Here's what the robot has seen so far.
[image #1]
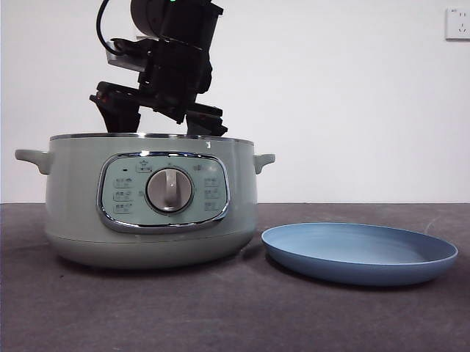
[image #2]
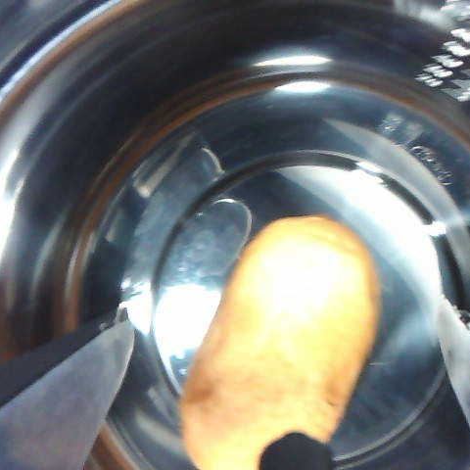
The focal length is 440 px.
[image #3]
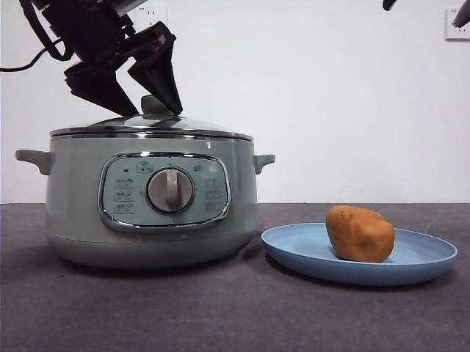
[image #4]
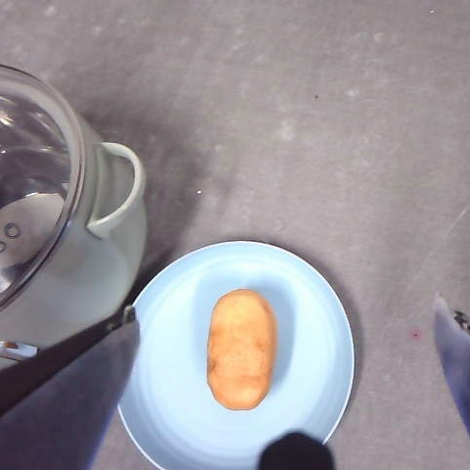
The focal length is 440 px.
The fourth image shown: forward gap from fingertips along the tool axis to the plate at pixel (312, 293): 23.5 cm
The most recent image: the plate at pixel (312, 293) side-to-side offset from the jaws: right by 2.1 cm
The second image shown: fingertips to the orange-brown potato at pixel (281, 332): 0.7 cm
